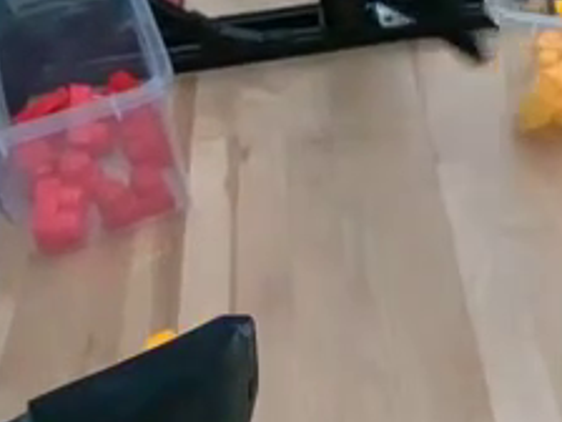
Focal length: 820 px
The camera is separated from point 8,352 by 28.1 in.
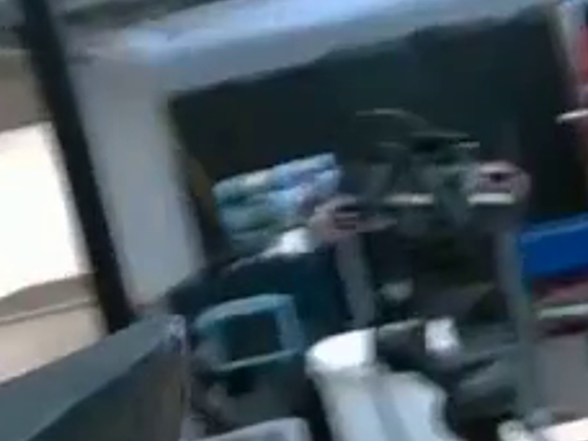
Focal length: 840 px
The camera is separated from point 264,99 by 213.3 in.
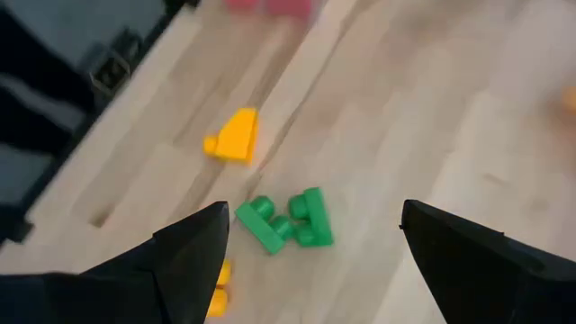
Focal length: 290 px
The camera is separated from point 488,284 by 2.6 in.
